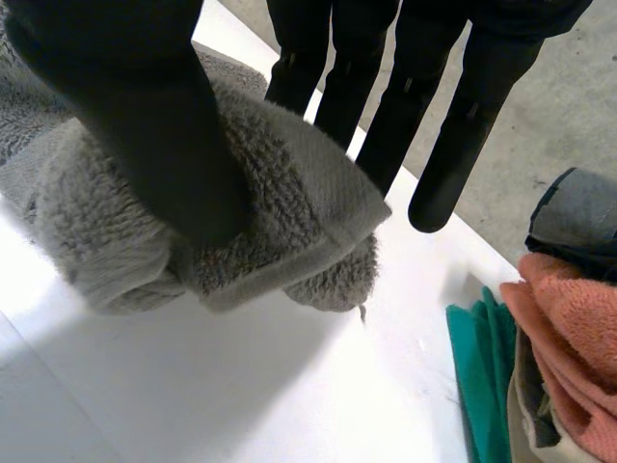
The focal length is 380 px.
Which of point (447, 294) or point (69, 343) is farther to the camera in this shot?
point (447, 294)

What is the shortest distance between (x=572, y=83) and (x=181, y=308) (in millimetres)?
533

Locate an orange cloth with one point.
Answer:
(569, 328)

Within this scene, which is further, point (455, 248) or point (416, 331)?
point (455, 248)

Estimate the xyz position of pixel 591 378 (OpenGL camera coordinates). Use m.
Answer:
(0.118, -0.062, -0.155)

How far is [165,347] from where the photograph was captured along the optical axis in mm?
141

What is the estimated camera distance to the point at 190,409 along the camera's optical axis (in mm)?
133

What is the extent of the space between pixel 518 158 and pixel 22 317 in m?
0.566

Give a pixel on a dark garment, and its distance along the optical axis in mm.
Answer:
[578, 216], 210 mm

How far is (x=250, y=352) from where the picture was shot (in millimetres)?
162

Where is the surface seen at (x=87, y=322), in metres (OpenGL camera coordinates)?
(-0.075, -0.033, -0.131)

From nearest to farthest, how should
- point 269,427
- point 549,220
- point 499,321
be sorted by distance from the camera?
point 269,427 < point 549,220 < point 499,321

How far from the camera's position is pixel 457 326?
279 mm

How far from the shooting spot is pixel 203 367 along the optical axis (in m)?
0.146

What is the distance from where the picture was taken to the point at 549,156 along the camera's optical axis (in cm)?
50.0

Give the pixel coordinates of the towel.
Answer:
(289, 203)

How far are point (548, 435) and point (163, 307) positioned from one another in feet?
0.569

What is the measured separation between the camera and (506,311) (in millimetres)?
301

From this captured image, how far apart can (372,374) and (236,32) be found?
0.535 meters

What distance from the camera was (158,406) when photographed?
0.418ft
